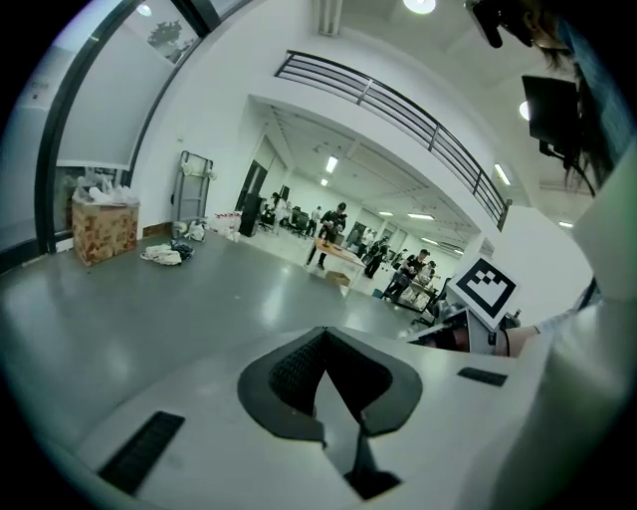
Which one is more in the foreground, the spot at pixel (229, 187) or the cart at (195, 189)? cart at (195, 189)
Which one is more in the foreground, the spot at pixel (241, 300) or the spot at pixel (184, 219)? spot at pixel (241, 300)
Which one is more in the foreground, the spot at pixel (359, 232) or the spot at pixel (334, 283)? spot at pixel (334, 283)
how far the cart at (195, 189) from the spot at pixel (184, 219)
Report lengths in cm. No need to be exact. 45
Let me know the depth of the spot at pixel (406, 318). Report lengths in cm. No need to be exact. 231
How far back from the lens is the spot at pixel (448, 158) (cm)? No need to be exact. 220
